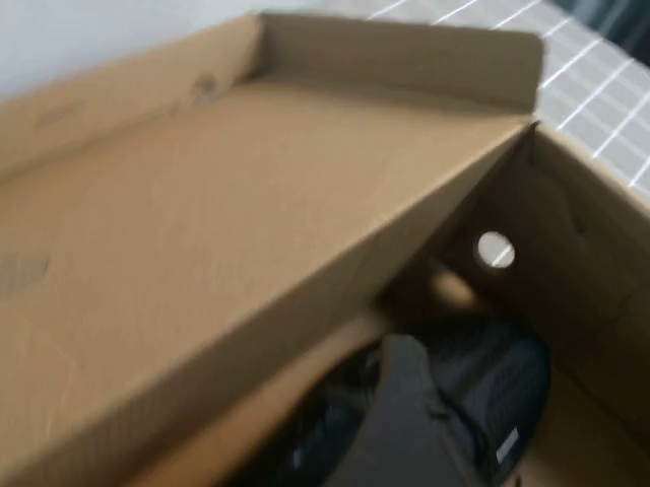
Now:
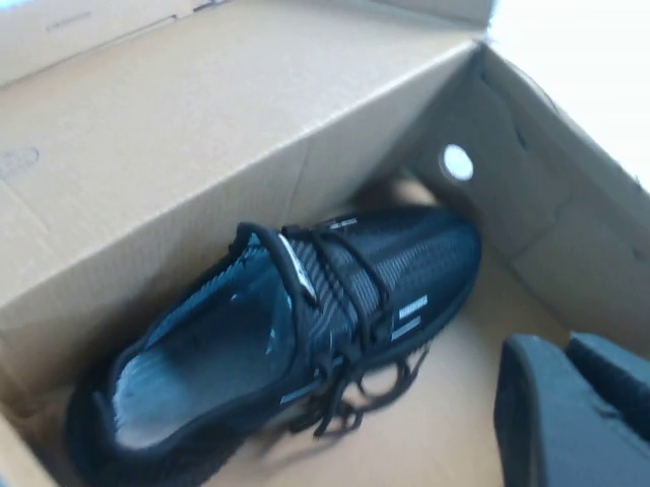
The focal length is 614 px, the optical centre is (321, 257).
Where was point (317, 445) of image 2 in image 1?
out of view
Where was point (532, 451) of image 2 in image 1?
on the gripper
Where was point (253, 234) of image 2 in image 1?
moved
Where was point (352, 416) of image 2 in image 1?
out of view
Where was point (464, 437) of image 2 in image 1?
out of view
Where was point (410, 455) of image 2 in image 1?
out of view
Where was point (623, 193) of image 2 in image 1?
out of view
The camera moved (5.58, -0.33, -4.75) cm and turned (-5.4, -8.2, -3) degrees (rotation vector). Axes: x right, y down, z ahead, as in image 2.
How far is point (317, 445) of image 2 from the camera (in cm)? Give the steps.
In image 1: out of view, so can't triangulate
Depth ~ 35.0 cm
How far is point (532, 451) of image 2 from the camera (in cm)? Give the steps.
In image 1: it moves with the camera, so can't triangulate
Depth ~ 7.6 cm
